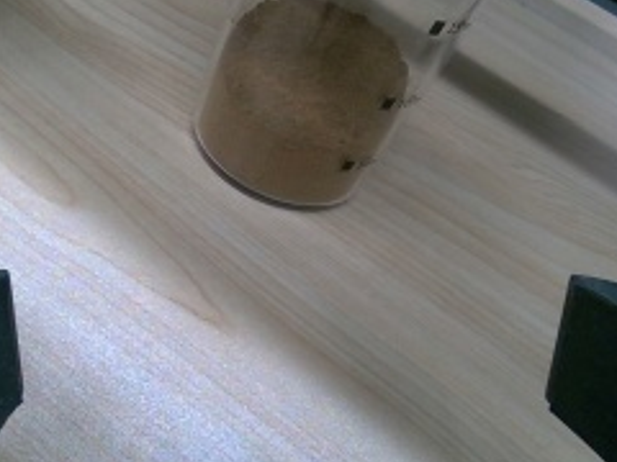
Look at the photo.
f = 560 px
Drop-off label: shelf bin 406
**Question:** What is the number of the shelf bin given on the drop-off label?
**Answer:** Bin 406

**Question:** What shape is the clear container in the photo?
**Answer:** Round, like a cylinder

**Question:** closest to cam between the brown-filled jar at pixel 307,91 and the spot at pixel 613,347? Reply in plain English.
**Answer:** The closer one is the spot at pixel 613,347.

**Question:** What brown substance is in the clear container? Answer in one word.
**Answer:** Powder

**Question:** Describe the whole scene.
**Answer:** A clear container with dark markings on its side stands on a pale wood-grain surface, partly filled with brown powder. Two dark gripper fingers show at the left and right edges. Bright light falls across the lower left of the surface.

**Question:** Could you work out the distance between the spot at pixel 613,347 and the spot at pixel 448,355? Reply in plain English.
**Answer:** Around 78 millimetres, point to point.

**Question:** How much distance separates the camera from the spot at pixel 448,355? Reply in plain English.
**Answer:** About 154 millimetres from the camera.

